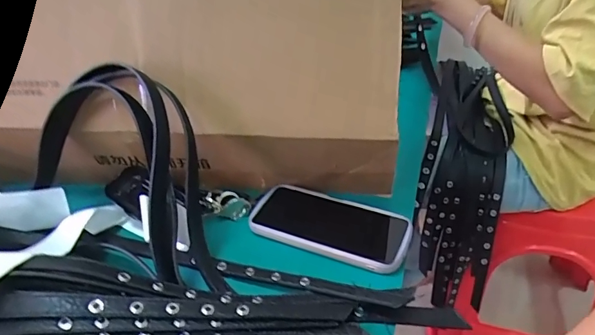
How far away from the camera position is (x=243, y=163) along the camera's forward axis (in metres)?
0.53

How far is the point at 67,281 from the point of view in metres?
0.38

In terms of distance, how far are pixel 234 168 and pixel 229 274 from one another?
0.14m

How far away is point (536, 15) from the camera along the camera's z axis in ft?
2.30

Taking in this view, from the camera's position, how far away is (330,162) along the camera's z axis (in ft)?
1.65

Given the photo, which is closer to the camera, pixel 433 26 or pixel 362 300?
pixel 362 300

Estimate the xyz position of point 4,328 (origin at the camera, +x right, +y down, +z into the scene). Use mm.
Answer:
(-228, 126, 351)

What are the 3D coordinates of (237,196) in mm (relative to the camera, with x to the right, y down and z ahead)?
(-71, 35, 535)

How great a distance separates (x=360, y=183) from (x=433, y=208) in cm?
33.0

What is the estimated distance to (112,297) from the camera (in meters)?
0.37

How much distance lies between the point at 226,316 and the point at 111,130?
26.9cm

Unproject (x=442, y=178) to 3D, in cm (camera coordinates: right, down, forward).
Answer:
(25.5, 2.0, 79.0)

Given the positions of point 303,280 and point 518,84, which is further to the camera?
point 518,84

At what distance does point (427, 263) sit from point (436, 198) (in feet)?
0.53

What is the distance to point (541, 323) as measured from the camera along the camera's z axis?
4.255ft

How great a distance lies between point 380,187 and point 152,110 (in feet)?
0.89

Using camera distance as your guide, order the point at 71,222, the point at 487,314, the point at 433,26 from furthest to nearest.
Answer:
the point at 487,314 → the point at 433,26 → the point at 71,222

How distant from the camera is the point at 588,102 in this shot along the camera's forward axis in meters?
0.61

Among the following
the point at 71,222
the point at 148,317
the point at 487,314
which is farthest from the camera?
the point at 487,314

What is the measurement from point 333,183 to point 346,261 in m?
0.11

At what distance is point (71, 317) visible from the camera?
0.36 m

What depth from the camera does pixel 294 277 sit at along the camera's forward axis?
17.15 inches

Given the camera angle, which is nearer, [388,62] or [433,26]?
[388,62]
